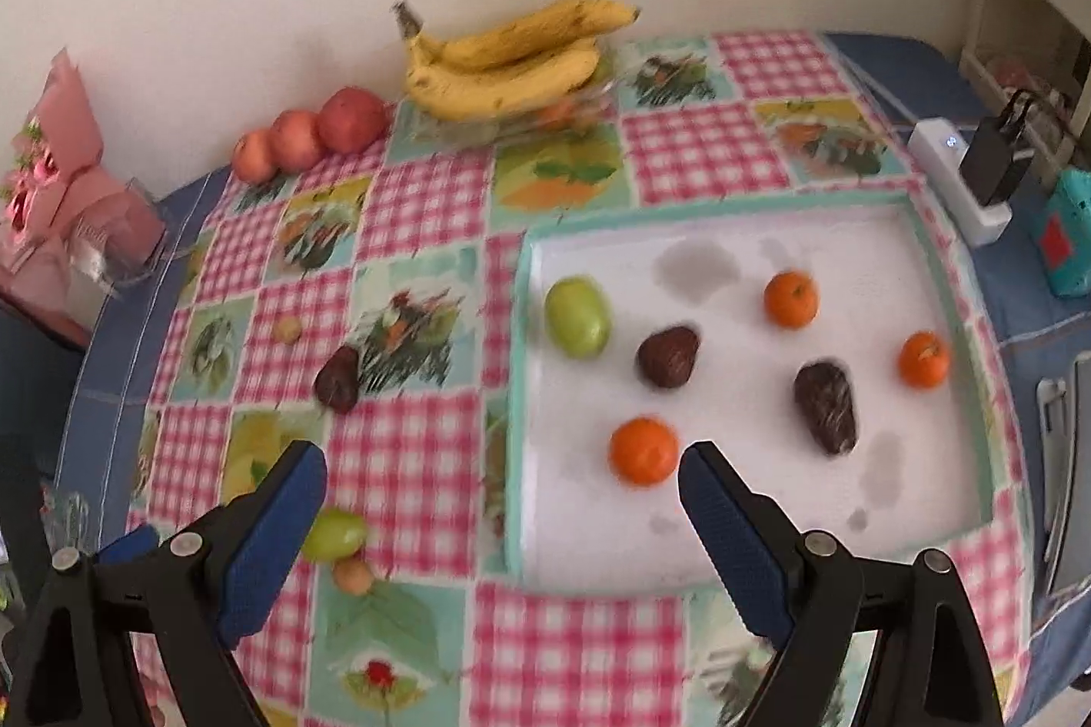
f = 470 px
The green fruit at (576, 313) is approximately 1.5 inches in width.
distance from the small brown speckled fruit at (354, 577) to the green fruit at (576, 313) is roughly 8.6 inches
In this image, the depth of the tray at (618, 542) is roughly 9.4 inches.
